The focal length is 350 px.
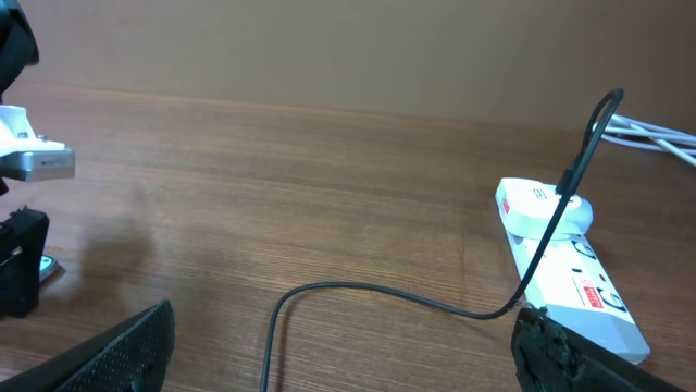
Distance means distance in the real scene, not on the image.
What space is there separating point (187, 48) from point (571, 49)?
0.587 metres

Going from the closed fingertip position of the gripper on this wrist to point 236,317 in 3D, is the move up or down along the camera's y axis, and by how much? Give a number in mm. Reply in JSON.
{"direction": "down", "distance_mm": 56}

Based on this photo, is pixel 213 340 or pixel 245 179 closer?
pixel 213 340

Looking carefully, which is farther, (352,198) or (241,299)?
(352,198)

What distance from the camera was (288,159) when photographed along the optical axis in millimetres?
454

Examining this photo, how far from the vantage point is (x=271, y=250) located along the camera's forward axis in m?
0.319

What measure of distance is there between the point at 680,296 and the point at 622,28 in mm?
376

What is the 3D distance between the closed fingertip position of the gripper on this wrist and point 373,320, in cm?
18.0

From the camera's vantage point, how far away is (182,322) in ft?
0.836

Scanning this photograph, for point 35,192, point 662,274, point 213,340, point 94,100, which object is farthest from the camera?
point 94,100

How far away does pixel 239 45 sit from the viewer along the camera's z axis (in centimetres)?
55.8

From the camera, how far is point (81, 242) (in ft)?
1.046

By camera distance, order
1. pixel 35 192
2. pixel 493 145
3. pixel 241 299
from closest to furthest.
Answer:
pixel 241 299
pixel 35 192
pixel 493 145

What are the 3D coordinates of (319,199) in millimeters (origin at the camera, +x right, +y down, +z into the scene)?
(-28, 5, 386)

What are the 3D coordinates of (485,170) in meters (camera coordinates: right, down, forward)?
(0.180, -0.031, 0.451)

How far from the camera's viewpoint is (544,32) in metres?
0.492

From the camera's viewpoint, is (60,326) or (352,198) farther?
(352,198)

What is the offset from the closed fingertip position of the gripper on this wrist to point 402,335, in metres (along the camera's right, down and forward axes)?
(0.042, 0.067, 0.160)

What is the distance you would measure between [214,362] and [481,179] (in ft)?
1.145

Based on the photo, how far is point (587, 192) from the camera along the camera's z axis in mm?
419

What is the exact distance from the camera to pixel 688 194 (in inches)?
16.62

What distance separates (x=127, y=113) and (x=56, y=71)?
8.43 inches

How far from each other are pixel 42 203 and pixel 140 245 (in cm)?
14.2

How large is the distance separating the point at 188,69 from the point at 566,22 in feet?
1.902

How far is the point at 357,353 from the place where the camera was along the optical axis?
0.242m

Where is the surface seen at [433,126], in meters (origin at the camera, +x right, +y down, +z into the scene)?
(0.139, -0.106, 0.551)

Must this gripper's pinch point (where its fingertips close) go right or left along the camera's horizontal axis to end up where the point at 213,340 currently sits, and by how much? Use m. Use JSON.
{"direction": "left", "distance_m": 0.091}
